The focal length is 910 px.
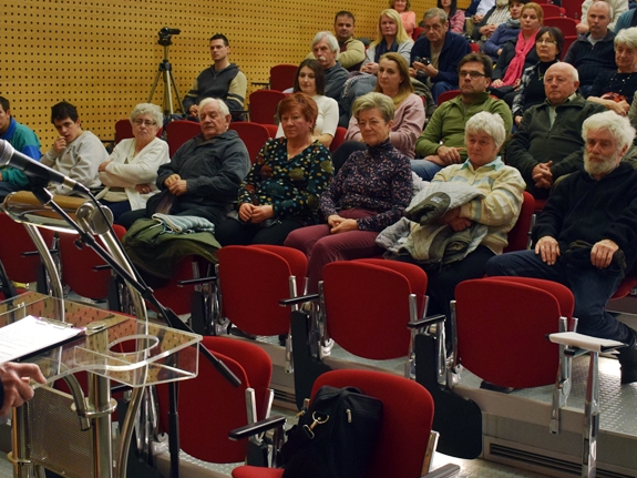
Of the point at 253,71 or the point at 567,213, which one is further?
the point at 253,71

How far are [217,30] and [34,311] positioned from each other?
6512 mm

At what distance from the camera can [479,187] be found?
385 cm

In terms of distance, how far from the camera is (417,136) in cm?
510

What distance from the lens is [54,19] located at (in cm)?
686

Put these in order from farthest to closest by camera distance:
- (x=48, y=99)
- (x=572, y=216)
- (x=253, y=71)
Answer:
(x=253, y=71) > (x=48, y=99) > (x=572, y=216)

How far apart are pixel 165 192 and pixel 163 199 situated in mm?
37

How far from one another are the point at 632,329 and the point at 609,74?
2117 millimetres

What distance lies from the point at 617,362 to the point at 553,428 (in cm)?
88

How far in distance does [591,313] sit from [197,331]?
1.61m

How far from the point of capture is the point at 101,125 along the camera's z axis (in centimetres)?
725

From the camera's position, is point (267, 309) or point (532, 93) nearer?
point (267, 309)

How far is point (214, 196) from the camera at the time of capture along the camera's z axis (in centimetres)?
463

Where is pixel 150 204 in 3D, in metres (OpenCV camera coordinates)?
(-0.90, -0.18, 4.81)

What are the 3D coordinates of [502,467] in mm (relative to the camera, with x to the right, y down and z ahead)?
(633, 789, 3173)

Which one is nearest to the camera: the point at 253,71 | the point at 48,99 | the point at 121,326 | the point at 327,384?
the point at 121,326

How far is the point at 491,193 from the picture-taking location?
12.4 feet

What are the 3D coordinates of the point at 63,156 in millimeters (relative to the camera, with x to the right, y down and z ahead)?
(-1617, -521, 5679)

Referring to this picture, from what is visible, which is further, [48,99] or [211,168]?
[48,99]

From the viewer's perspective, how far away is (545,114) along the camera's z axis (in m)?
4.59

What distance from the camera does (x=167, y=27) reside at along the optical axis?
7.67 metres

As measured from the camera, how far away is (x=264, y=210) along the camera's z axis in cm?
434

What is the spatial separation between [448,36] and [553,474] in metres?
4.46
